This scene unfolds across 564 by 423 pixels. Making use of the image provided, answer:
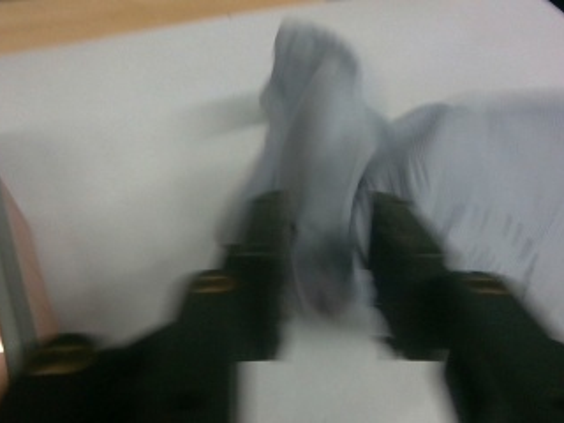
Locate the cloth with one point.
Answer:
[318, 166]

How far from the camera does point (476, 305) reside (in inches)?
2.36

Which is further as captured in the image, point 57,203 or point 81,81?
point 81,81

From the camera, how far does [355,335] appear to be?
21.3cm

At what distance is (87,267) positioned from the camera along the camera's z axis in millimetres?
209

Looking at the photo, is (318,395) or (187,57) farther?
(187,57)

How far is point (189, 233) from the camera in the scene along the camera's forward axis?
0.229 meters

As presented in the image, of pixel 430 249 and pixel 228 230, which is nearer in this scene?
pixel 430 249

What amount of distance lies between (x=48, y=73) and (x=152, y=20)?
0.120 m

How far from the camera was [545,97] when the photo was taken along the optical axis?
1.181 ft

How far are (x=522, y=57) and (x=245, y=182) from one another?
1.110 feet

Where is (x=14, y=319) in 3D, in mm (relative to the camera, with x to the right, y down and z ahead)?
(-77, 31, 111)

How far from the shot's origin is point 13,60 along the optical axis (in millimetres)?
276

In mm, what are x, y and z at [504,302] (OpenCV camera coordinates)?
(36, 15, 61)

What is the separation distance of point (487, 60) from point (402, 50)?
91 mm

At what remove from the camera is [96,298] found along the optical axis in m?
0.202

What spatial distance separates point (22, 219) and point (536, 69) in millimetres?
463

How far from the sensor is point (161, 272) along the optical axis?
214 mm
